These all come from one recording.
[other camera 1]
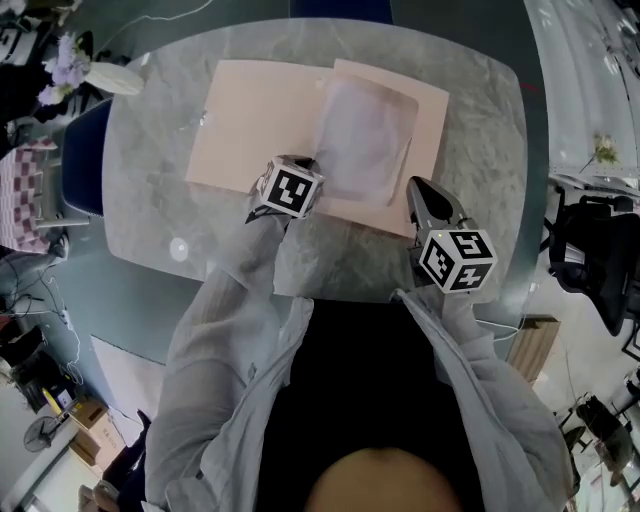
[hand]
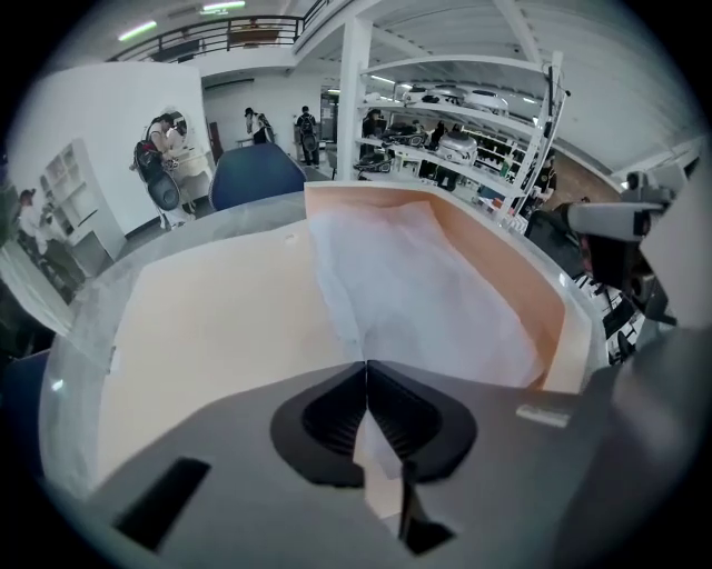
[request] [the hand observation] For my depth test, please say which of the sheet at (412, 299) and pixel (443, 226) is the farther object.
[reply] pixel (443, 226)
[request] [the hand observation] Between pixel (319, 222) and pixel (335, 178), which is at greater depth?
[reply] pixel (335, 178)
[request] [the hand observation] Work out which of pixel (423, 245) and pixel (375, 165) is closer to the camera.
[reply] pixel (423, 245)
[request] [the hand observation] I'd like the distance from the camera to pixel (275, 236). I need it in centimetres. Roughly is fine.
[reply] 22
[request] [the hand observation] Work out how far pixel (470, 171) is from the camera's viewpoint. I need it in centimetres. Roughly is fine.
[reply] 95
